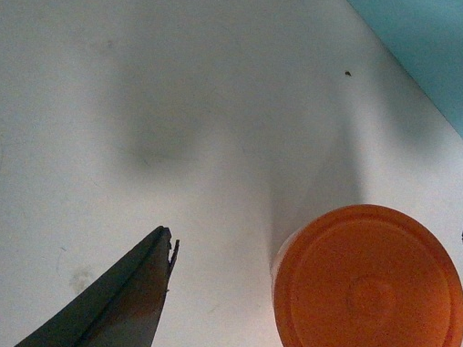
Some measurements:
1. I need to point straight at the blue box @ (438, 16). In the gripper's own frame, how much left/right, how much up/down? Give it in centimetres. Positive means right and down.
(5.5, -4.4)
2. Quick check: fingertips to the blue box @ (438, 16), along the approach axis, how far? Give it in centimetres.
6.9
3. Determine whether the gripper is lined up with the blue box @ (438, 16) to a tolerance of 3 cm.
no
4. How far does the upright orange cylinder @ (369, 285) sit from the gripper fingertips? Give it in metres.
0.024
